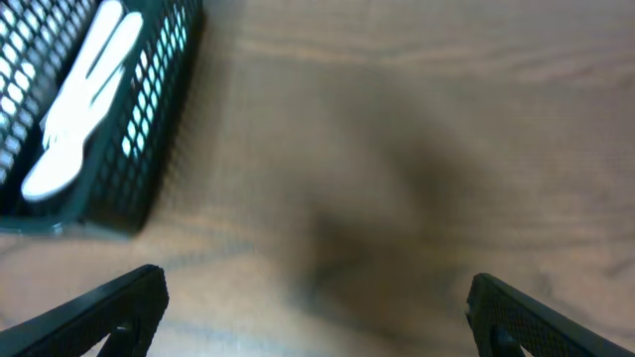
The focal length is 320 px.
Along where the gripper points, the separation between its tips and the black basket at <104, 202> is 91mm.
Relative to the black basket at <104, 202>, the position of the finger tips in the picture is lower.
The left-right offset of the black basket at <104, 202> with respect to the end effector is 123mm left.
